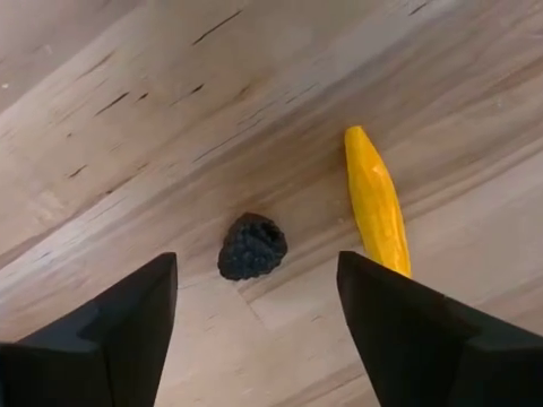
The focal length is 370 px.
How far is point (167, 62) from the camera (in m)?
0.129
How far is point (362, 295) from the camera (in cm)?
8.9
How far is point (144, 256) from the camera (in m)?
0.152
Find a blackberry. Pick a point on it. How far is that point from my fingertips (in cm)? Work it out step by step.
Where the fingertips would meet: at (264, 266), depth ≈ 10.9 cm
Blackberry: at (252, 247), depth ≈ 13.0 cm
Ahead = object depth − fingertip depth = 13.0 − 10.9 = 2.1 cm
Right of the fingertips ≈ -0.2 cm
Down from the fingertips ≈ -0.3 cm
Total distance = √(ahead² + right² + down²) = √(2.1² + (-0.2)² + (-0.3)²) = 2.1 cm
